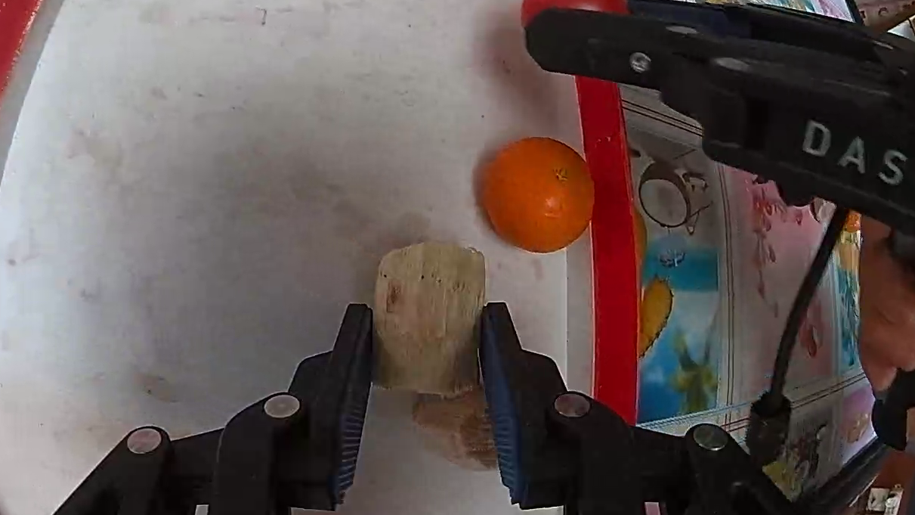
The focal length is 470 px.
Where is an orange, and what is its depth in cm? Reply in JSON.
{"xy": [538, 190], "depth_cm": 13.0}
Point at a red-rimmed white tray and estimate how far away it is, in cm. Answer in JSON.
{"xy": [248, 63], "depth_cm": 13.4}
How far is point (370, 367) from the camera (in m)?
0.105
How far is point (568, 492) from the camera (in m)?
0.064
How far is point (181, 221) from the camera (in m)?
0.116
